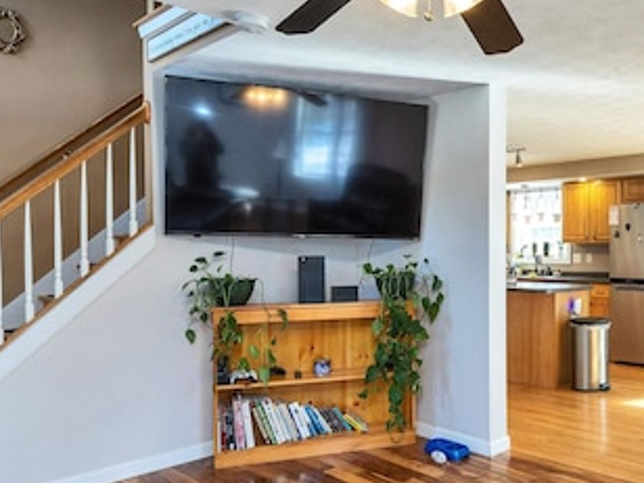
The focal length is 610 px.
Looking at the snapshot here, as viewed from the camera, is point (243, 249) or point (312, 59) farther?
point (243, 249)

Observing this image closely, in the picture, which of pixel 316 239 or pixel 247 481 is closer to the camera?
pixel 247 481

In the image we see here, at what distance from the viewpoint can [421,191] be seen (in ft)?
12.6

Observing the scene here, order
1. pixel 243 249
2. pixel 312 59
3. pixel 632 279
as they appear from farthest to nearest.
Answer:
1. pixel 632 279
2. pixel 243 249
3. pixel 312 59

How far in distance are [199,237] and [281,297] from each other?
0.63m

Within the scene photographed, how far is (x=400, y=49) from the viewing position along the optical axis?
2920 millimetres

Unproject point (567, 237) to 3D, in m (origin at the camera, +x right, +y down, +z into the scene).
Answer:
(2.80, -0.05, 6.52)

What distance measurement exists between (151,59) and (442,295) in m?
2.10

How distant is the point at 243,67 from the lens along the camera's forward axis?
3.48 meters

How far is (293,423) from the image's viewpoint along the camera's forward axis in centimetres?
364

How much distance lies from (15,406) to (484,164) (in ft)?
8.76

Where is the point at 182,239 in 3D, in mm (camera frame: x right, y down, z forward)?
(-739, -8, 3667)

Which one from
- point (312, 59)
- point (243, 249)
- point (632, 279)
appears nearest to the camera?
point (312, 59)

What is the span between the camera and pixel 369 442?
12.2 ft

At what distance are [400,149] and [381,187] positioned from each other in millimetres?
261

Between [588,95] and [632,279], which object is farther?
[632,279]

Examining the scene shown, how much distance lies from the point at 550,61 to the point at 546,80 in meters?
0.37

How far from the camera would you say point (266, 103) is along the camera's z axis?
354 centimetres

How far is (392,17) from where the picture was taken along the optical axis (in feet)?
8.28

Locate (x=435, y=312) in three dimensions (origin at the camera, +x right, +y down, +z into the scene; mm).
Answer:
(717, 443, 3705)

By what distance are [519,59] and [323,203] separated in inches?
55.3

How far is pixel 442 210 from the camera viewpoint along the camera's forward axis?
3.75 m

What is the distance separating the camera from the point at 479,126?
3.51m
